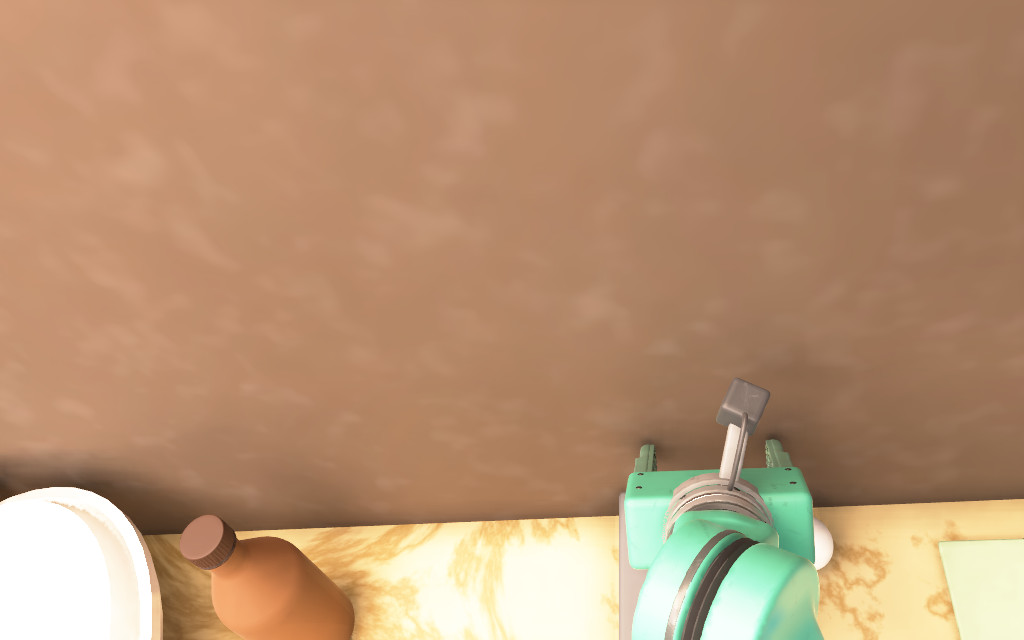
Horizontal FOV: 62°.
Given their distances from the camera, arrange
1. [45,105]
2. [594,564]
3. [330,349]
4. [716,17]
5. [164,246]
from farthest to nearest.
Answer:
[594,564] > [330,349] > [164,246] > [45,105] > [716,17]

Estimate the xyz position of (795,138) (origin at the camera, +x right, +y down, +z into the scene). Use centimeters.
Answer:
(14.2, -9.1, 43.0)

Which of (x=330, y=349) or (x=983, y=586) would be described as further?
(x=983, y=586)

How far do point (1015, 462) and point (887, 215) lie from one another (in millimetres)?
307

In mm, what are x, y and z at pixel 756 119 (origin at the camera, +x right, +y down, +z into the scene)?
(120, -99, 423)

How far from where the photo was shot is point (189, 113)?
0.448m

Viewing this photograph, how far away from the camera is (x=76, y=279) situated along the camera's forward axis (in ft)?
1.856

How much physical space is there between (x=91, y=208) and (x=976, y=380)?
1.889 feet

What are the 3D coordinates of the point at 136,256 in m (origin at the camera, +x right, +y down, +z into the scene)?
(-0.237, -0.040, 0.542)

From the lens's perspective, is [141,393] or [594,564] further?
[594,564]

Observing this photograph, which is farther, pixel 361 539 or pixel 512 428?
pixel 361 539

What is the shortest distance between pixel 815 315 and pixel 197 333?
417 millimetres

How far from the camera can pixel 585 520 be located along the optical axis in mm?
782

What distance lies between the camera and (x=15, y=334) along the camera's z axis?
0.622 meters

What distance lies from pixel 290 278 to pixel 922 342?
406mm

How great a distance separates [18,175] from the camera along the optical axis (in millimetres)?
494

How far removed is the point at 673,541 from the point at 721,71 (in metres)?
0.226

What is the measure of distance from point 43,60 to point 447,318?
269 millimetres

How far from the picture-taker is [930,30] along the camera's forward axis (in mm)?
378

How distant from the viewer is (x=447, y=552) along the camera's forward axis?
31.38 inches

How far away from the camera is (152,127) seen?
0.457 metres

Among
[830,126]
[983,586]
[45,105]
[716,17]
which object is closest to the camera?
[716,17]

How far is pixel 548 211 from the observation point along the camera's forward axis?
0.483 metres
